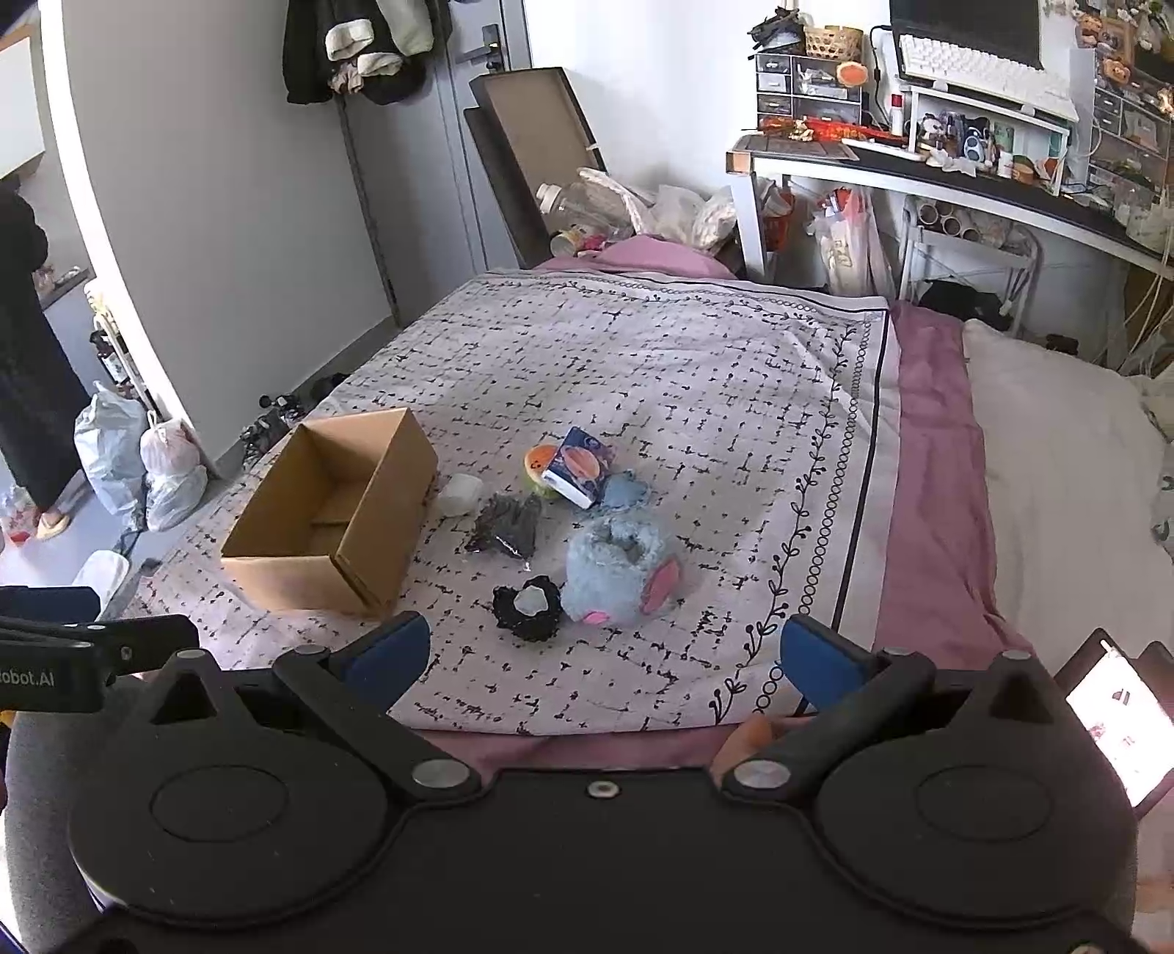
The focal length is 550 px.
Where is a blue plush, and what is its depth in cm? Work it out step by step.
Location: (617, 555)
Opposite edges: (614, 625), (630, 511)
Span in pixels = √((630 − 614)² + (625 − 511)²) = 115 px
Physical span ≈ 8.6 cm
Depth = focal length × physical span ÷ span in pixels = 550 × 8.6 ÷ 115 = 41.1 cm
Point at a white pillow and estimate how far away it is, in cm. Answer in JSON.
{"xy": [1062, 409], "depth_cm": 53.9}
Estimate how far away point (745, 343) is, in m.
0.690
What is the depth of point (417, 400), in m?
0.711
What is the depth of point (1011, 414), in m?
0.544
